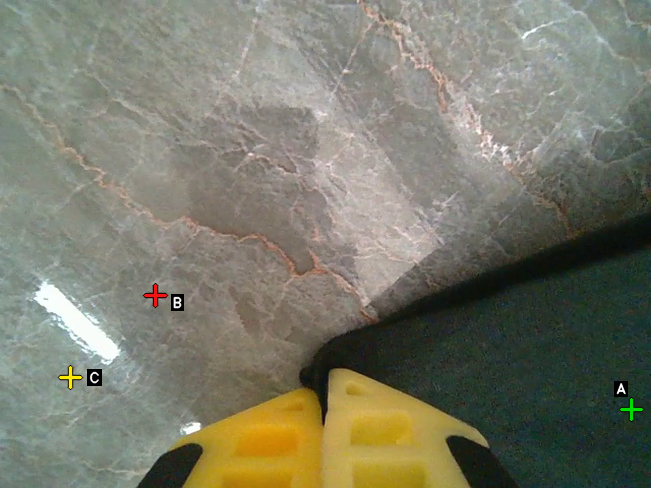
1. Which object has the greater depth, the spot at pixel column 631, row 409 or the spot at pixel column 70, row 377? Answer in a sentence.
I think the spot at pixel column 631, row 409.
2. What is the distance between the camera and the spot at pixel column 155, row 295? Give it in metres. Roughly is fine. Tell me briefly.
Somewhere near 0.08 m.
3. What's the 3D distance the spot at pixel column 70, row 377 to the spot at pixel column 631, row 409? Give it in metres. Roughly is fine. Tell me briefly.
roughly 0.14 m
